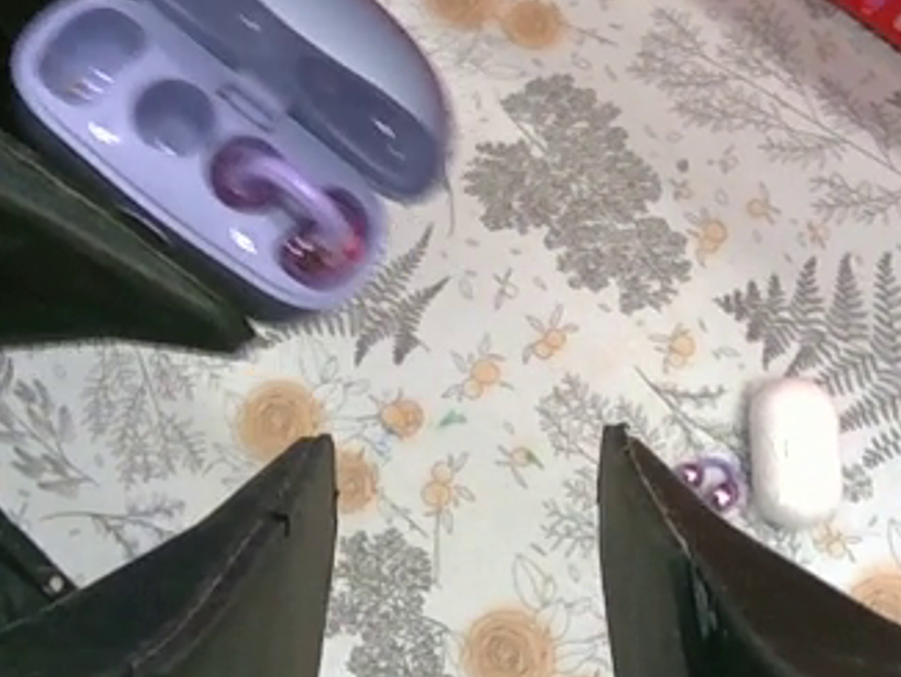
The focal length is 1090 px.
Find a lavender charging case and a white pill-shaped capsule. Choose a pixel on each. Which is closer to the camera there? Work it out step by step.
Lavender charging case: pixel (239, 40), depth: about 17.0 cm
White pill-shaped capsule: pixel (797, 454), depth: about 48.0 cm
Depths: 17.0 < 48.0
Closer: lavender charging case
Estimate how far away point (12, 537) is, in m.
0.49
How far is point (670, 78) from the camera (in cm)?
55.0
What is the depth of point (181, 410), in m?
0.51
